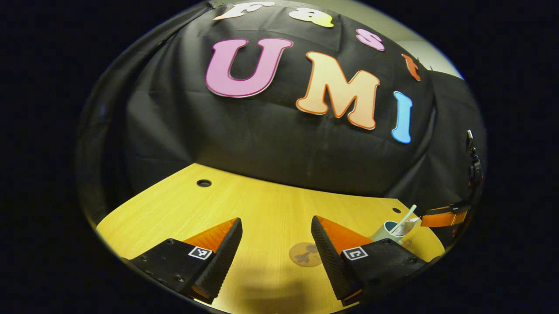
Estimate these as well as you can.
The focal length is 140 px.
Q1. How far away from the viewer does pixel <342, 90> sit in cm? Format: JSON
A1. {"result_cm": 43.6}

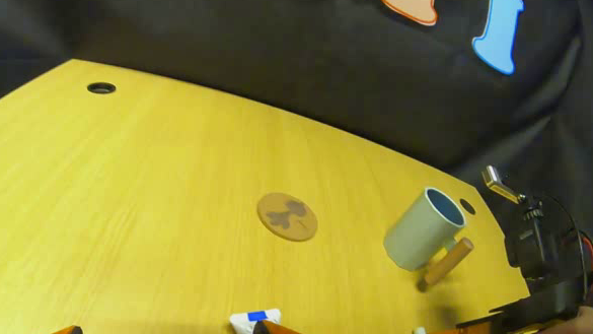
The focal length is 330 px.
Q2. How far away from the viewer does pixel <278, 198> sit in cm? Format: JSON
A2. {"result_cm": 44.4}

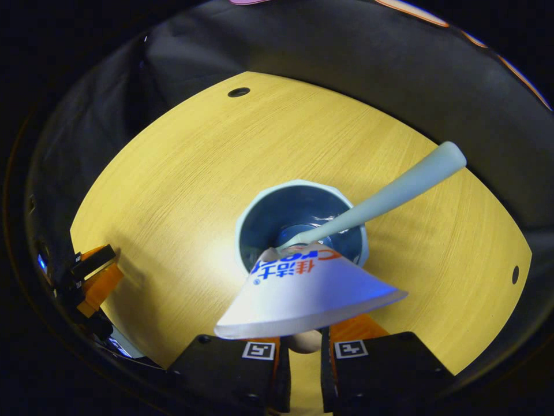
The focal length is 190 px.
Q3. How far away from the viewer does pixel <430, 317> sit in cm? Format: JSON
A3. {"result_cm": 14.7}

